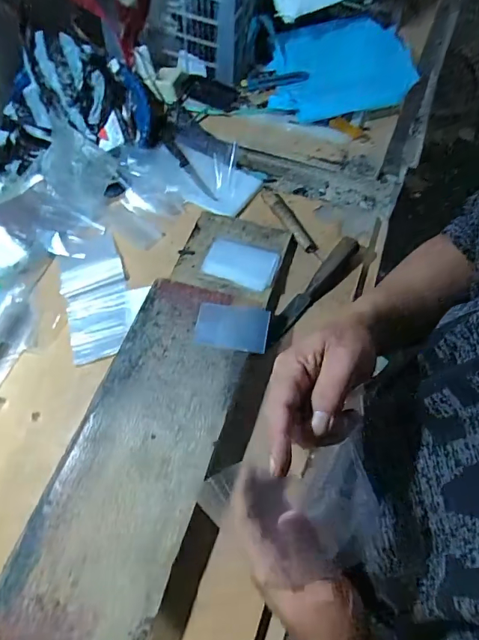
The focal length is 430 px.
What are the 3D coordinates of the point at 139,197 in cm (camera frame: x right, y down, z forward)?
(-17.6, -21.6, 76.4)

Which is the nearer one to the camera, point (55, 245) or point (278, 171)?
point (55, 245)

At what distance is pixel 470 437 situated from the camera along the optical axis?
301 millimetres

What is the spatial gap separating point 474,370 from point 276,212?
0.490 m

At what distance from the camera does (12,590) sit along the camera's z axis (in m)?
0.475

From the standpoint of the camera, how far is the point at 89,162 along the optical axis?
72.1 cm

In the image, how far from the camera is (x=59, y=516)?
0.504 metres

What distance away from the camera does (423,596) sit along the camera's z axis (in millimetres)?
298

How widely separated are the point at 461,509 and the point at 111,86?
32.74 inches

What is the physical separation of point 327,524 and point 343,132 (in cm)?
68.0

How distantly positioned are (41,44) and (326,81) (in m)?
0.538

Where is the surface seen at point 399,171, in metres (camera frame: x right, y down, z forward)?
(0.308, -0.285, 0.833)

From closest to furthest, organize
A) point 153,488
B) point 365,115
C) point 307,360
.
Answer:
point 307,360 < point 153,488 < point 365,115

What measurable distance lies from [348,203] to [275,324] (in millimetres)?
295

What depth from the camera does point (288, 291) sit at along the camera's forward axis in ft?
2.267

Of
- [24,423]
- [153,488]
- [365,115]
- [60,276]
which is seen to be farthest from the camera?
[365,115]

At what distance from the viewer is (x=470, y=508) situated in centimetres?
28.7

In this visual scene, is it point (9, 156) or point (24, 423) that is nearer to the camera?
point (24, 423)

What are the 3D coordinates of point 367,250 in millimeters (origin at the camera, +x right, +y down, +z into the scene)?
(209, -113, 705)

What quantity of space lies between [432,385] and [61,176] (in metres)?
0.711

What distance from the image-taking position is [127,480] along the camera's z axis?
51.4 centimetres

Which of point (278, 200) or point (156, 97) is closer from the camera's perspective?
point (278, 200)

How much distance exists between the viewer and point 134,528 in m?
0.491
